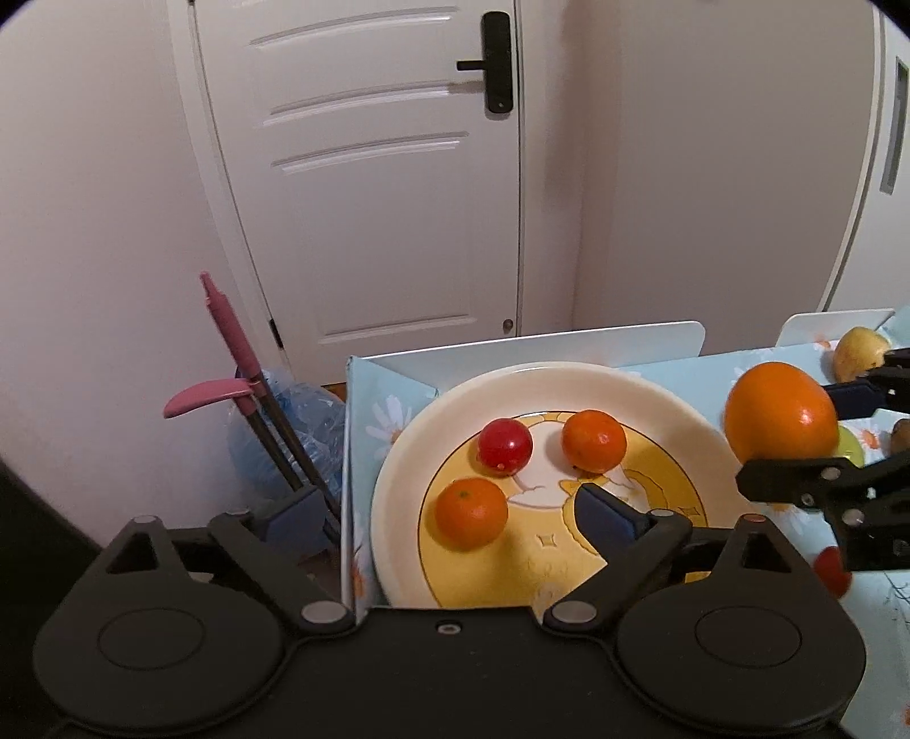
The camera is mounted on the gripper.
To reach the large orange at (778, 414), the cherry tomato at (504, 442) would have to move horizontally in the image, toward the right.
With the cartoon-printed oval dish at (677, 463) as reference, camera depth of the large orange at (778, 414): closer.
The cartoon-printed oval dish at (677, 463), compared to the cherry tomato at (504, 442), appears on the right side in the image.
